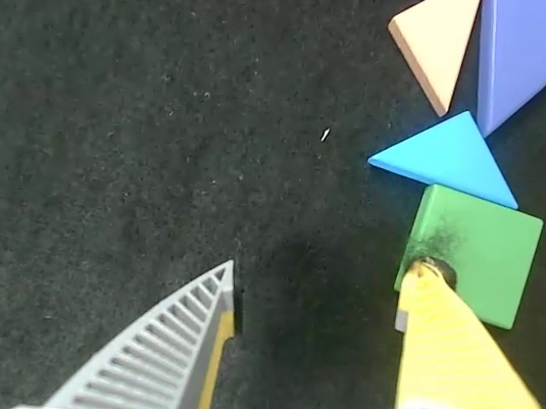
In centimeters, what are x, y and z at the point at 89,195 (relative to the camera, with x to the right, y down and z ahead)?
(-5.9, -0.3, 14.8)

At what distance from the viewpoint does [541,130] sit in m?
0.148

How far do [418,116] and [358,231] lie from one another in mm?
41

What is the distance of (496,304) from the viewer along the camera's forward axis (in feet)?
0.448

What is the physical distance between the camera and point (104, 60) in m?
0.150

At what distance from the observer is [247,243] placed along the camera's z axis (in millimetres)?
146

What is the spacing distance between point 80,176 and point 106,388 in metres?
0.084

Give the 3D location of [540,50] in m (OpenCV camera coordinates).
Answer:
(0.080, -0.046, 0.141)

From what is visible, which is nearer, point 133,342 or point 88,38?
point 133,342

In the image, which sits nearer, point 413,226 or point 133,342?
point 133,342

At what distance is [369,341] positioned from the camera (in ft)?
0.475

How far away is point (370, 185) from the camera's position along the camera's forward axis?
0.147 metres

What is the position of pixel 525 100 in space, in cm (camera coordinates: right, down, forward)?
(7.5, -3.1, 14.2)

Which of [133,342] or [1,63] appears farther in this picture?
[1,63]

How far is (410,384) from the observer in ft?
0.296

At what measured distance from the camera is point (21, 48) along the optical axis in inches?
5.91

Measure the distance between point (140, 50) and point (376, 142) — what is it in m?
0.082

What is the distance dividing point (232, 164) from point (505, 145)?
0.283 feet

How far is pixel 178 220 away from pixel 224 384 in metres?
0.053

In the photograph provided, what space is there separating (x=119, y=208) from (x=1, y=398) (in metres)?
0.070

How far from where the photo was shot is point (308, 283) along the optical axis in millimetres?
146
